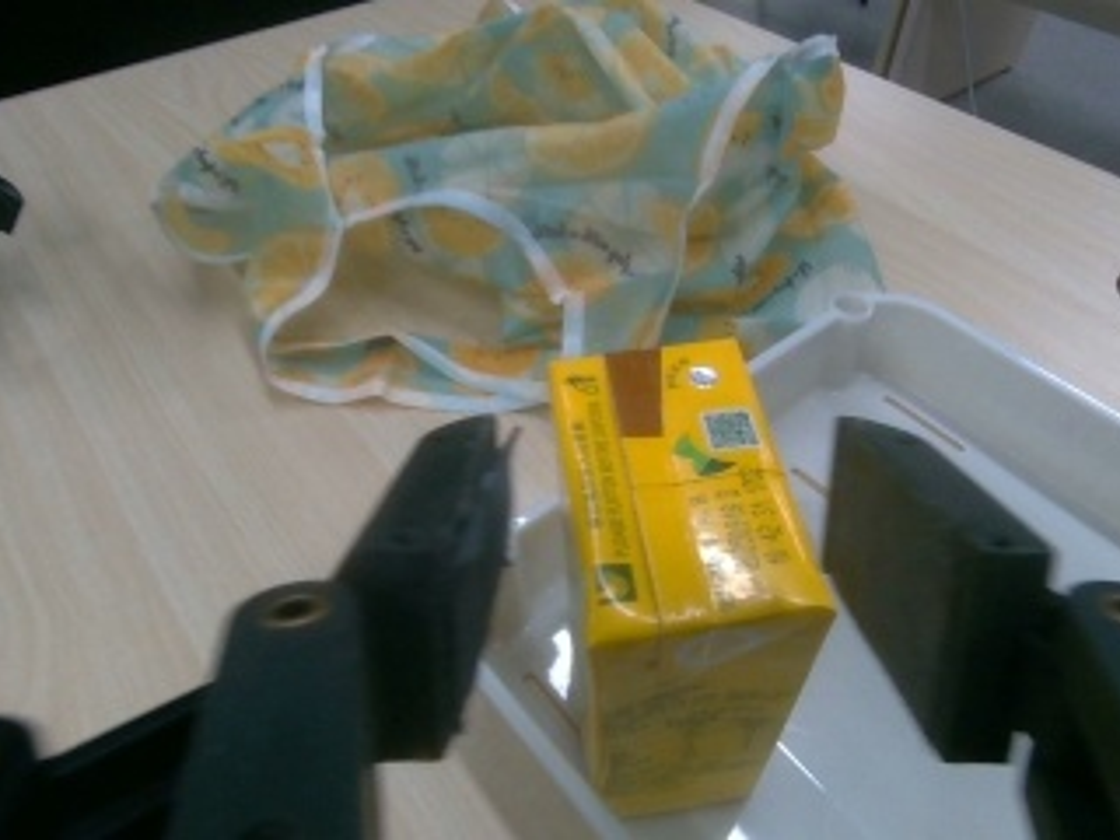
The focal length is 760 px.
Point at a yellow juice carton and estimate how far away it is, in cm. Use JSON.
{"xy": [677, 561], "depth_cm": 12.4}
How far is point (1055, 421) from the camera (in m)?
0.255
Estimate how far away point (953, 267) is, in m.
0.358
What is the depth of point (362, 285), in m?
0.347
